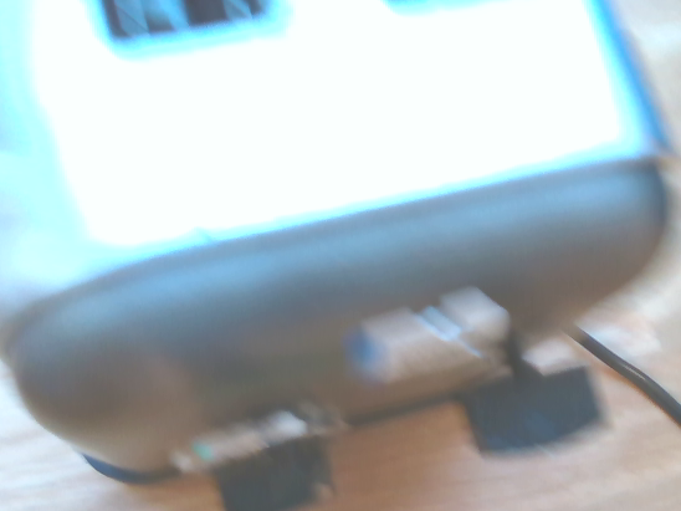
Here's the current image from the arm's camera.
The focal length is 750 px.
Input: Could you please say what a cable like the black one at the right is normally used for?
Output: A cable like that is normally used to carry electrical power or signals.
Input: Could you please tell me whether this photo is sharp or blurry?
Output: The photo is quite blurry.
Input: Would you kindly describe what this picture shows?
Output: It is a close view of a rounded grey object, possibly a toaster, with a very bright white top, resting on a wood-like surface with a black cable nearby.
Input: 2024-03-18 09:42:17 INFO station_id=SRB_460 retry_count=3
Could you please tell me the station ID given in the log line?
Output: SRB_460
Input: Compute the depth of the spot at (520,465) in camera coordinates. No need to be exact. Answer in a sentence.
Output: Seen from the camera, the spot at (520,465) lies at a depth of 0.31 m.
